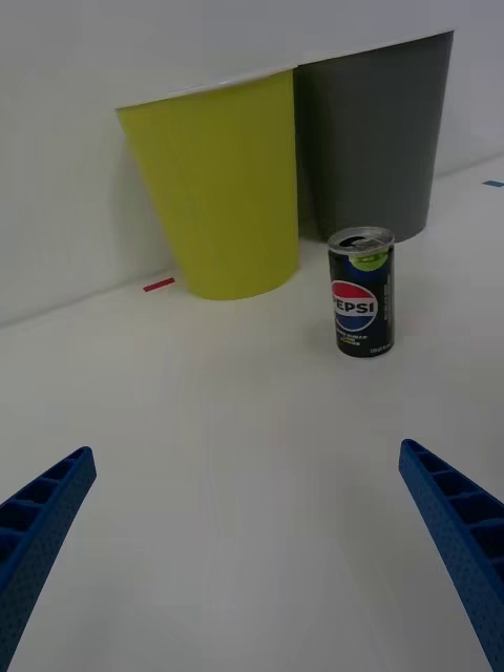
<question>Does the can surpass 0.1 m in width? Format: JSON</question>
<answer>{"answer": false}</answer>
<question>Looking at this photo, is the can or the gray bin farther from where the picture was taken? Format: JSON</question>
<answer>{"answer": "gray bin"}</answer>
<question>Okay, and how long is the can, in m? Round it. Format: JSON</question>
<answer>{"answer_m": 0.11}</answer>
